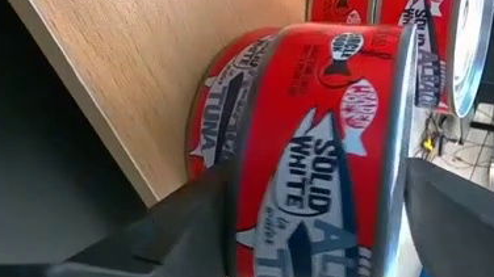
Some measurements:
| range to the tin near (314, 202) from gripper tips | 20 millimetres |
